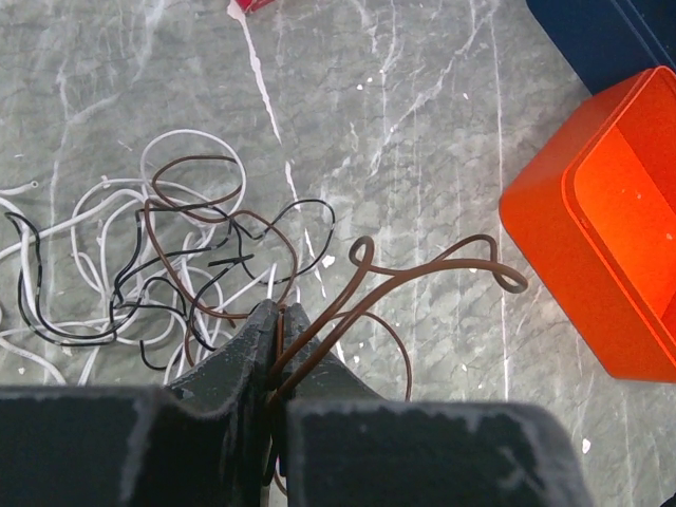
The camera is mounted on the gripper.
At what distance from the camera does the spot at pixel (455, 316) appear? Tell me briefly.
12.2 inches or so.
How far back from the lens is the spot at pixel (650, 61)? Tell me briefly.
Roughly 15.0 inches from the viewpoint.
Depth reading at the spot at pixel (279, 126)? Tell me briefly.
10.7 inches from the camera.
